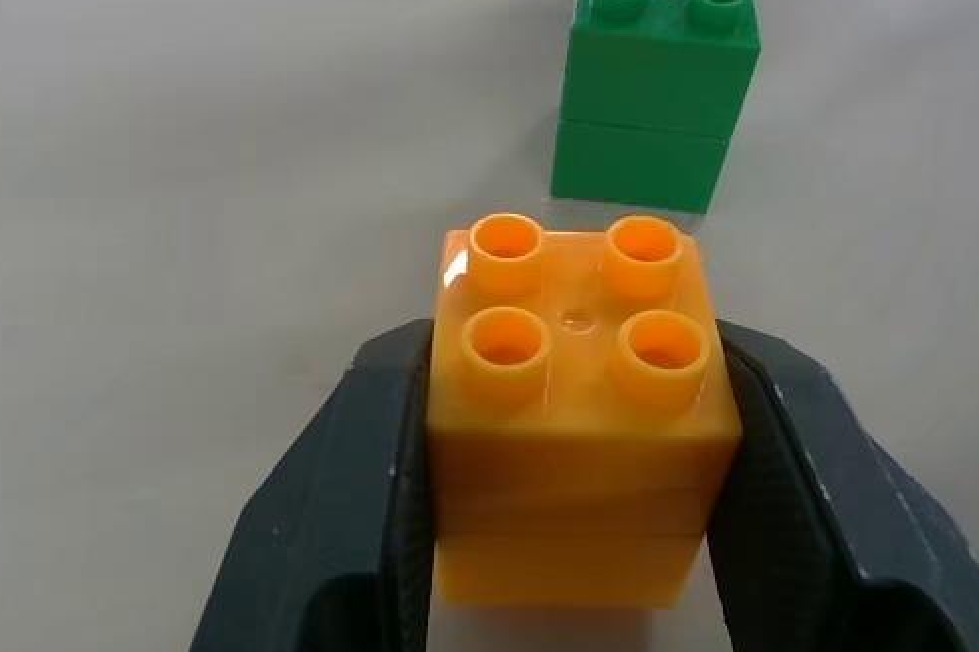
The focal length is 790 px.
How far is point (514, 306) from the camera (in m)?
0.088
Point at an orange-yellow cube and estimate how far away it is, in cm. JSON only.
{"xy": [579, 415], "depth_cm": 7.7}
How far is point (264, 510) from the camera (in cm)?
6.4
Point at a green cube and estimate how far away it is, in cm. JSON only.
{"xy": [652, 78], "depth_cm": 13.9}
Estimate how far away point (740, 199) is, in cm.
16.1
